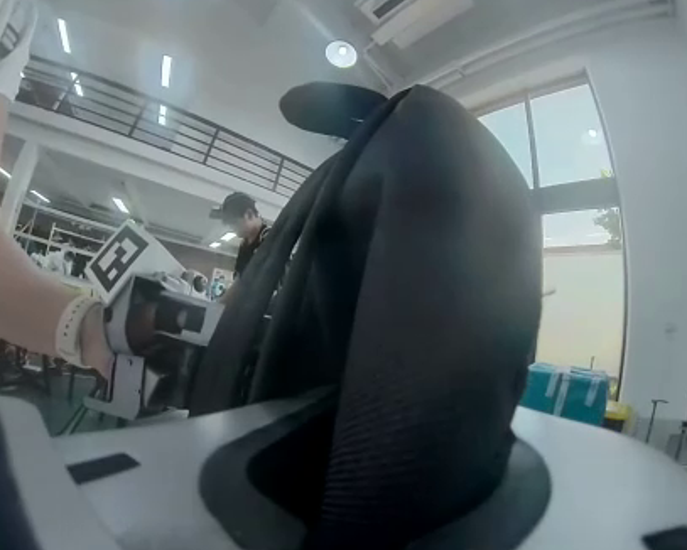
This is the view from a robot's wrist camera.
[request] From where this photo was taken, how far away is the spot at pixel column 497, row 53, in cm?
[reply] 227.6 centimeters.
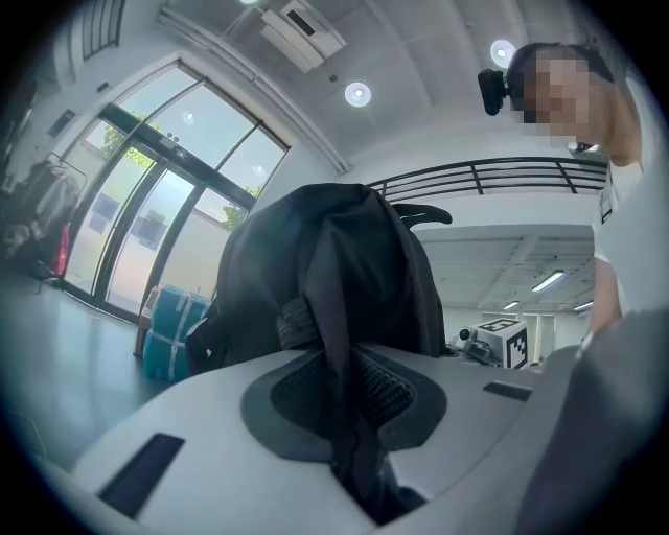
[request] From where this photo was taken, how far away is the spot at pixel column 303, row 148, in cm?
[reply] 316.3 centimeters.
